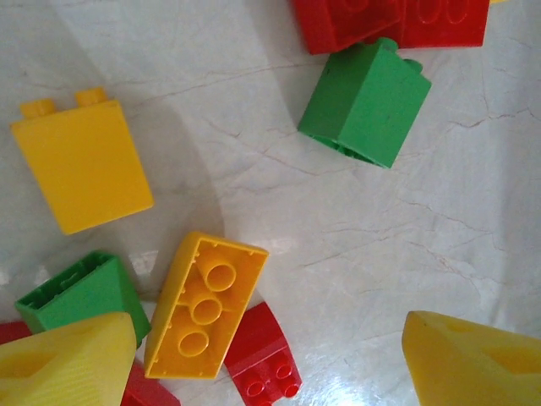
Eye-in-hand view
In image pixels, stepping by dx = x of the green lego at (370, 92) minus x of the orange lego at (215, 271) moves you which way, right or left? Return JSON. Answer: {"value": "right"}
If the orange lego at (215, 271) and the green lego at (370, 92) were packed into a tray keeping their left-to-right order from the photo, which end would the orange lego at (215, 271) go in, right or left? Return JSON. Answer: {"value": "left"}
